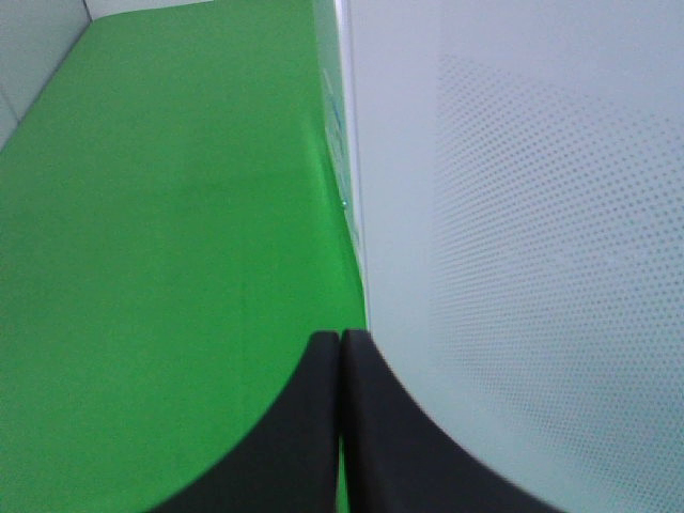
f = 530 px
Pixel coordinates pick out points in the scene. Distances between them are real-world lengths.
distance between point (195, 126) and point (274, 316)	0.354m.
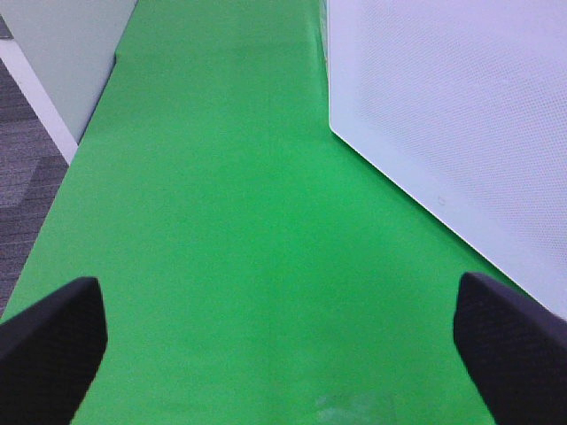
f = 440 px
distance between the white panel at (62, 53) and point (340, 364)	0.559m.
